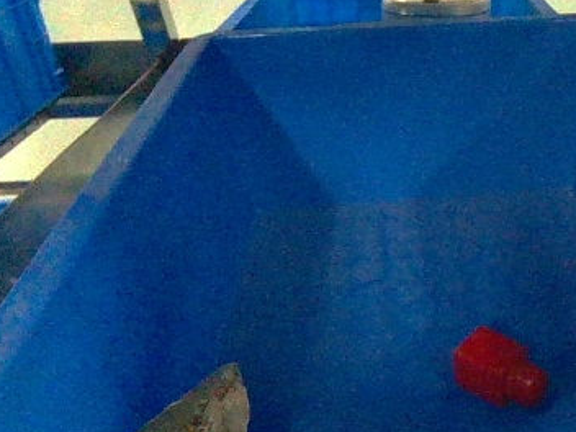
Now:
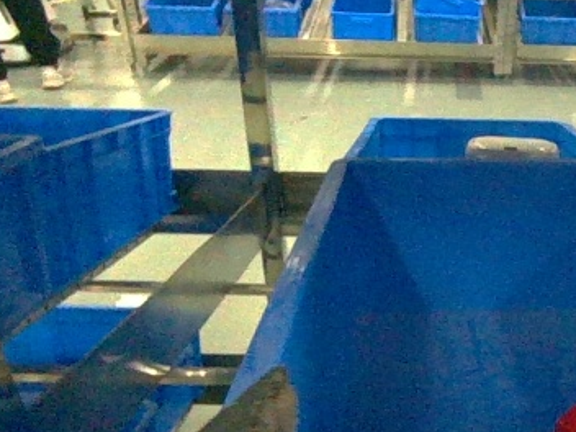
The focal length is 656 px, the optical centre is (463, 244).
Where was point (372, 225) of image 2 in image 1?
[252, 112]
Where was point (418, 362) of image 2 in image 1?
[315, 273]
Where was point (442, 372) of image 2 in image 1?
[342, 283]
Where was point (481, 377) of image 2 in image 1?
[387, 287]
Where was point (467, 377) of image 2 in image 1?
[370, 288]
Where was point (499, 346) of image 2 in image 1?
[411, 246]
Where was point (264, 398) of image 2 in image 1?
on the gripper
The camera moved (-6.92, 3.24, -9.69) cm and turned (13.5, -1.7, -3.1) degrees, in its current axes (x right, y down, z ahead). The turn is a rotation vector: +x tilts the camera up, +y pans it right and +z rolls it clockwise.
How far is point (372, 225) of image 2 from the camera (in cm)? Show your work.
Match in image 1: (252, 112)
Lens distortion: small
With the camera's turn undone = (252, 112) rotated by (-13.5, 1.7, 3.1) degrees = (281, 258)
Parallax in x = 281 - 372 = -91 px
Pixels from centre = 281 - 463 = -182 px
Depth = (focal length * move right - pixels from centre * move ahead) / parallax = (656 * (-6.92) - (-182) * (-9.69)) / (-91) = (-4539.52 - 1763.58) / (-91) = -6303.1 / (-91) = 69.3 cm
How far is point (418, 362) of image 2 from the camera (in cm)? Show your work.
Match in image 1: (315, 273)
Lens distortion: small
With the camera's turn undone = (315, 273) rotated by (-13.5, 1.7, 3.1) degrees = (325, 424)
Parallax in x = 325 - 418 = -93 px
Pixels from centre = 325 - 463 = -138 px
Depth = (focal length * move right - pixels from centre * move ahead) / parallax = (656 * (-6.92) - (-138) * (-9.69)) / (-93) = (-4539.52 - 1337.22) / (-93) = -5876.74 / (-93) = 63.2 cm
